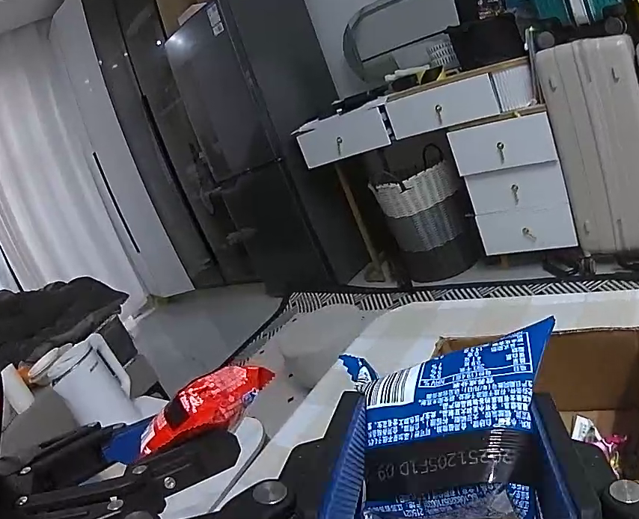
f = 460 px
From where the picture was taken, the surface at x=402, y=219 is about 170 cm away.
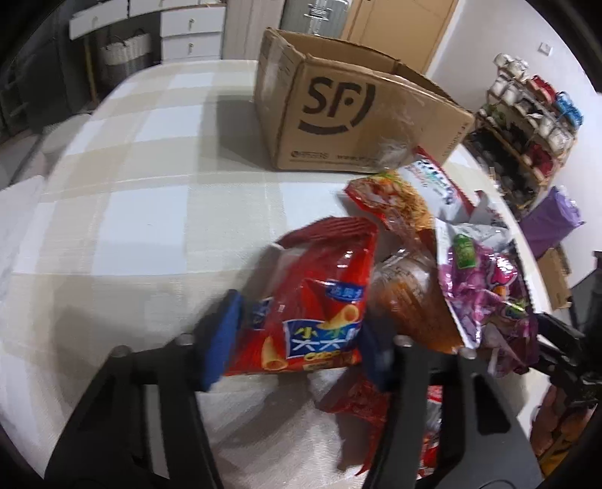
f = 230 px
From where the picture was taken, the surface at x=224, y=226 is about 17 cm away.
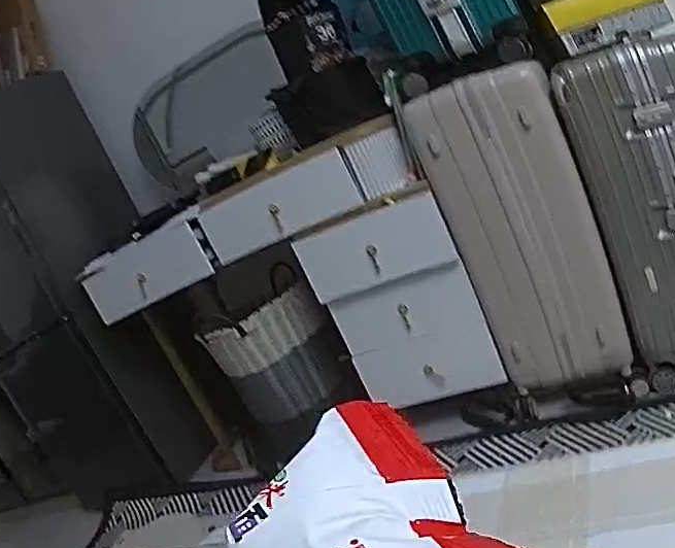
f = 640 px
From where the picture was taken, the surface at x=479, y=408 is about 148 cm away.
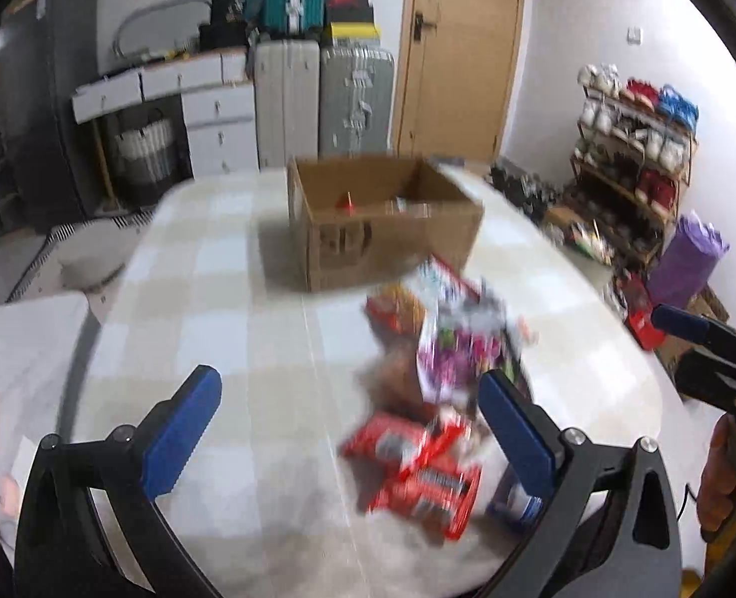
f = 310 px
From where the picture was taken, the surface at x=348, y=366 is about 28 cm away.
